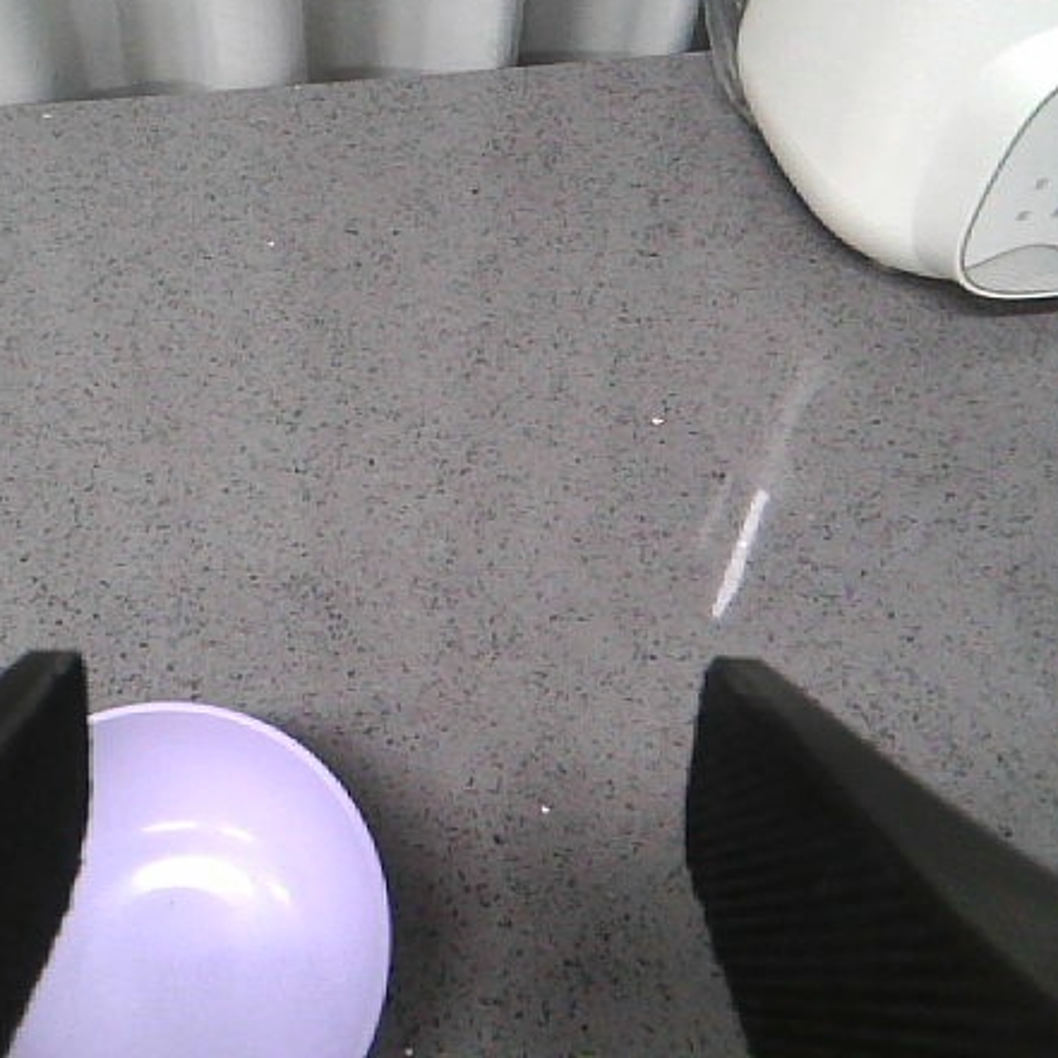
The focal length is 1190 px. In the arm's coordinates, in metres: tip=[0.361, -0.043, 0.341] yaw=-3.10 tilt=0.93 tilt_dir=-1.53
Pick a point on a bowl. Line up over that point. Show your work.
Bowl: pixel (209, 905)
Where the gripper would land: (370, 1020)
Gap right in the picture ≈ -0.050 m
Gap up in the picture ≈ 0.037 m
Picture right, in the arm's axes = (cos(yaw), sin(yaw)) = (cos(-3.10), sin(-3.10)) = (-0.999, -0.042)
Picture up, in the arm's axes = (-sin(yaw), cos(yaw)) = (0.042, -0.999)
Move = gap right · picture right + gap up · picture up = -0.050 · (-0.999, -0.042) + 0.037 · (0.042, -0.999) = (0.052, -0.035) m
New position = tip + move = (0.361, -0.043) + (0.052, -0.035) = (0.413, -0.078) m
Distance to move = √(0.052² + (-0.035)²) = 0.063 m
Already lined up (within 0.02 m)? 0.063 ≥ 0.02, so no
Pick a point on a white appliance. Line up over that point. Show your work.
White appliance: pixel (977, 73)
Where the gripper would land: (370, 1020)
Gap right in the picture ≈ 0.216 m
Gap up in the picture ≈ 0.315 m
Picture right, in the arm's axes = (cos(yaw), sin(yaw)) = (cos(-3.10), sin(-3.10)) = (-0.999, -0.042)
Picture up, in the arm's axes = (-sin(yaw), cos(yaw)) = (0.042, -0.999)
Move = gap right · picture right + gap up · picture up = 0.216 · (-0.999, -0.042) + 0.315 · (0.042, -0.999) = (-0.203, -0.324) m
New position = tip + move = (0.361, -0.043) + (-0.203, -0.324) = (0.158, -0.367) m
Distance to move = √((-0.203)² + (-0.324)²) = 0.382 m
Already lined up (within 0.02 m)? 0.382 ≥ 0.02, so no
